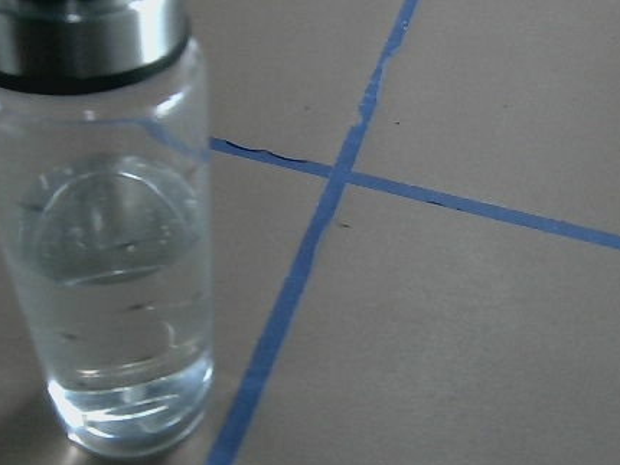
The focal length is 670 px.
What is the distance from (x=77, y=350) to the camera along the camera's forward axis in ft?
0.643

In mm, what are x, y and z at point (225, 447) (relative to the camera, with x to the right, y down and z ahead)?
(-31, 79, 242)

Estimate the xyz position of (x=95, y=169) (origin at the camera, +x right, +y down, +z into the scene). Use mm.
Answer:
(-52, -15, 160)

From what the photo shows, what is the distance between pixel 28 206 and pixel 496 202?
10.03 inches

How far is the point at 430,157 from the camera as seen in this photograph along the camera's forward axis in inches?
14.85

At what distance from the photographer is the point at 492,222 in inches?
13.54

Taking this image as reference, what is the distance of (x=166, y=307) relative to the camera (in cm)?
19.6

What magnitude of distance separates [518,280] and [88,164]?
22.2 centimetres

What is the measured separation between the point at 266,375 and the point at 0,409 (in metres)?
0.101

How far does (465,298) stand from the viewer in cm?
30.6

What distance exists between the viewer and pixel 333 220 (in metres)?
0.334

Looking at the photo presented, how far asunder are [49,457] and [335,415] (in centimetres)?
10.6

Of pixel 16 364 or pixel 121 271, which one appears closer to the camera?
pixel 121 271

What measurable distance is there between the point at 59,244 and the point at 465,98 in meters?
0.312

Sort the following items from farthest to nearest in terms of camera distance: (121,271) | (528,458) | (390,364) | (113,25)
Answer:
(390,364) > (528,458) > (121,271) > (113,25)

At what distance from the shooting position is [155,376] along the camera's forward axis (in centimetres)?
21.2

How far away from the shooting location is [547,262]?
327 mm

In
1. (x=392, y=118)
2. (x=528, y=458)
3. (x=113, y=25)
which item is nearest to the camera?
(x=113, y=25)

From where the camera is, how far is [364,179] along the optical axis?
1.177ft

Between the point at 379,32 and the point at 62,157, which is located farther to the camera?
the point at 379,32

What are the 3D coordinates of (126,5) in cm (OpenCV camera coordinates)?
(-3.9, -4.8, 14.1)

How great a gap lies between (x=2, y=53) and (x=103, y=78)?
0.021 m

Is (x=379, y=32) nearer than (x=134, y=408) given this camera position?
No
